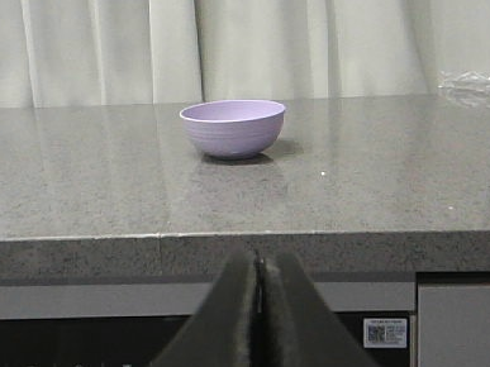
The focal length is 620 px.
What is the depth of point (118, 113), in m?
1.11
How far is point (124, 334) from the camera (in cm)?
59.8
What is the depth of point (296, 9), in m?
1.15
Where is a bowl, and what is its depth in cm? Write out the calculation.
Pixel: (226, 128)
Edge pixels: (185, 129), (280, 129)
Size in the image = 280 - 185 = 95 px
True size ~ 11.5 cm
Depth = focal length * true size / size in the image = 620 * 11.5 / 95 = 75.1 cm
